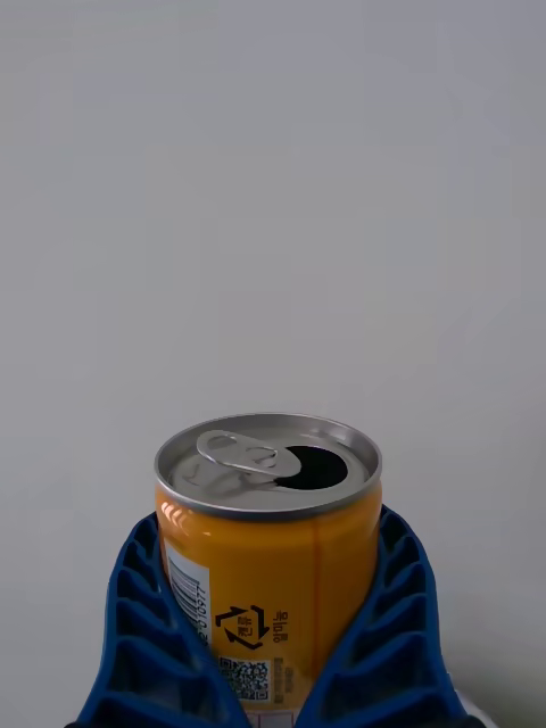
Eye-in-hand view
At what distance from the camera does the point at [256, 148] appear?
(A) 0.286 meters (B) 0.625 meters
(A) 0.286 meters
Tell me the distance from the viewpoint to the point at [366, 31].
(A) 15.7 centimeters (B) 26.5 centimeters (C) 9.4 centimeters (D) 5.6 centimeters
(B) 26.5 centimeters
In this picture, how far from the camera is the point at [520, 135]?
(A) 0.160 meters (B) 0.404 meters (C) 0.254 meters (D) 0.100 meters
(C) 0.254 meters
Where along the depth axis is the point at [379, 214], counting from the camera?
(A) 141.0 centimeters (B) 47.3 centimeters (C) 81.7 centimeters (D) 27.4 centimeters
(D) 27.4 centimeters
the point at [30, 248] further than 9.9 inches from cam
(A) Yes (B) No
(A) Yes
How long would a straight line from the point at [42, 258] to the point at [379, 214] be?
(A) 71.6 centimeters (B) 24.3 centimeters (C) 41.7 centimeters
(B) 24.3 centimeters
